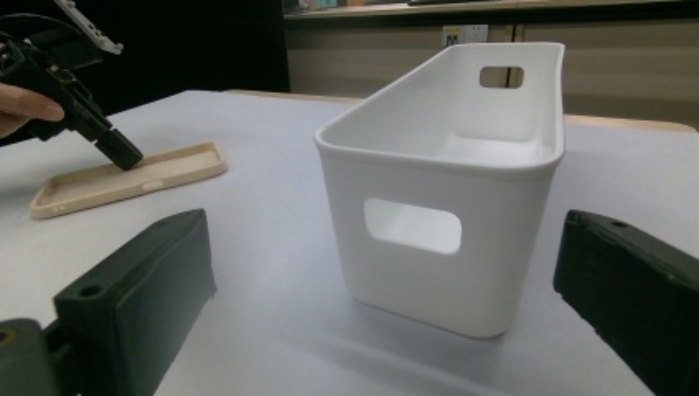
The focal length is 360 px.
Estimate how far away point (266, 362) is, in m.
0.173
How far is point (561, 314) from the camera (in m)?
0.186
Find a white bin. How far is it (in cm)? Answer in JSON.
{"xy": [416, 136], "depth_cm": 28.9}
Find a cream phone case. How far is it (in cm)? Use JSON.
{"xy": [68, 187], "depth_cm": 36.1}
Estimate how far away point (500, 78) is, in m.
1.411
